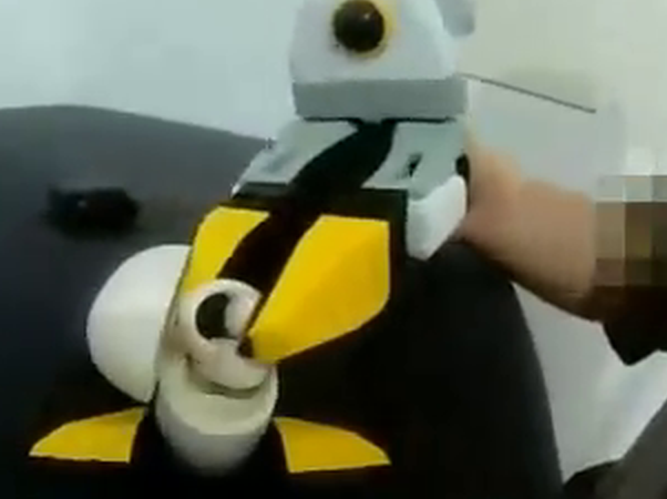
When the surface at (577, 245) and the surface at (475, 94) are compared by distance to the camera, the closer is the surface at (577, 245).
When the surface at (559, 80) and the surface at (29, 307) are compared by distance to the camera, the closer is the surface at (29, 307).
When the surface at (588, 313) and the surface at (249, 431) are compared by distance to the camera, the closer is the surface at (249, 431).
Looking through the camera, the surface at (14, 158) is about 34.2 cm away.
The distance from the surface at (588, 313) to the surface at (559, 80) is 41.9 cm.
